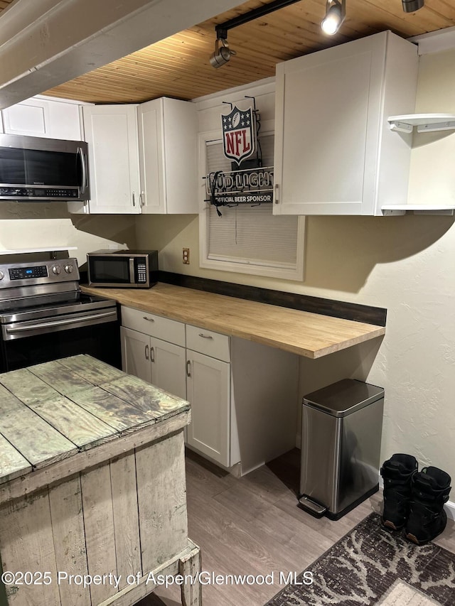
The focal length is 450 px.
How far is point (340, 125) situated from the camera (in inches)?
84.0

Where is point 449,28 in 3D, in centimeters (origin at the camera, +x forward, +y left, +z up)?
(198, -97, 120)

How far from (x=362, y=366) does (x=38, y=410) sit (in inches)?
69.2

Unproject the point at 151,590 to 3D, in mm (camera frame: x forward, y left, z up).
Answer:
(1523, 257, -968)

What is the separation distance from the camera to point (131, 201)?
11.4 ft

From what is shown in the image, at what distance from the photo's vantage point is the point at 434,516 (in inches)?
82.4

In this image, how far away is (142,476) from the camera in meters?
1.48

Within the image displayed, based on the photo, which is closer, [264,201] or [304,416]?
[304,416]

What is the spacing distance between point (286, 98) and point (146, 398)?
1.68 metres

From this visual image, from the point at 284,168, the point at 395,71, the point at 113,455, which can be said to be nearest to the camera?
the point at 113,455

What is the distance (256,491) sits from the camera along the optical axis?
254 centimetres

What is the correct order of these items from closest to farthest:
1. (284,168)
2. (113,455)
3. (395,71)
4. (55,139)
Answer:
(113,455), (395,71), (284,168), (55,139)

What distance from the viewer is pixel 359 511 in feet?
7.77

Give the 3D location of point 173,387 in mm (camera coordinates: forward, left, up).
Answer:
(2885, 346, -539)

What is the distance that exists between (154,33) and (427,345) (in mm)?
1856

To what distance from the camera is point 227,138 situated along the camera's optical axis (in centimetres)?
293

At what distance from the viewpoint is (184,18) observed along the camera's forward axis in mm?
1161

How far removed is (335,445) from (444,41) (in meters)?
1.93

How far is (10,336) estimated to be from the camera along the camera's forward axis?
109 inches

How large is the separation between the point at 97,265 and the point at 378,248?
2.15m

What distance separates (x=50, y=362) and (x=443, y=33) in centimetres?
227

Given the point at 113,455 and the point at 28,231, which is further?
the point at 28,231

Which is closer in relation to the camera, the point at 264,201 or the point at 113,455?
the point at 113,455
